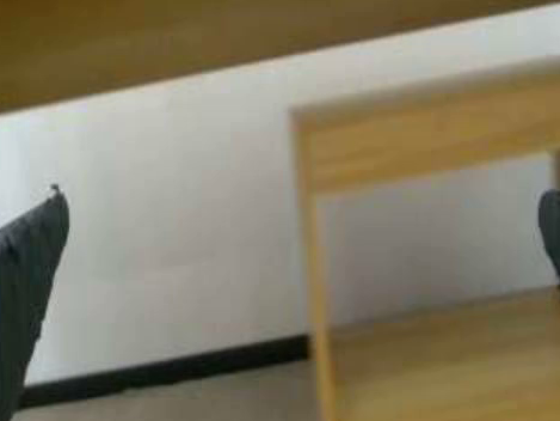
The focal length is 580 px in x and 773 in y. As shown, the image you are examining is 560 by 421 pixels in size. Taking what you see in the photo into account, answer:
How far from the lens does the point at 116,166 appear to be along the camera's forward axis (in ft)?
4.648

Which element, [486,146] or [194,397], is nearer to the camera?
[486,146]

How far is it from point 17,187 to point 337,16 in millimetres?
857

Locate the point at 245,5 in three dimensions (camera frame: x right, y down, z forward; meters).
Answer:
(-0.065, -0.283, 1.071)

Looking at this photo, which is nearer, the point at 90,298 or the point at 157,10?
the point at 157,10

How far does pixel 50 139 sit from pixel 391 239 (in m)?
0.856

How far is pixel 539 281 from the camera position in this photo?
1.480 meters

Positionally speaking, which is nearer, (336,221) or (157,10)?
(157,10)

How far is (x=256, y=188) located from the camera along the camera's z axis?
1.432 m

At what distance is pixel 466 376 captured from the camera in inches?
42.75

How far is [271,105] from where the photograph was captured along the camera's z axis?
140.6cm

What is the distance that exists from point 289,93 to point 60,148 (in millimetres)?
568

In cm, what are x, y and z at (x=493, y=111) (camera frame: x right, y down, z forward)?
(32.4, -11.3, 89.8)

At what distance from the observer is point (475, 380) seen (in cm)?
106.5

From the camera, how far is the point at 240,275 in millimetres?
1458

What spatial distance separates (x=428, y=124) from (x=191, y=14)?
459 millimetres

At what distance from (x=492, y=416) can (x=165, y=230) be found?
81.9cm

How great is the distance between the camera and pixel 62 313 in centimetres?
145.6

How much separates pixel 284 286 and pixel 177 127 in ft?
1.300

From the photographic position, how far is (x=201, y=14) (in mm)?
1072

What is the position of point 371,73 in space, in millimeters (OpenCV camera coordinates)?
(217, -245, 1399)
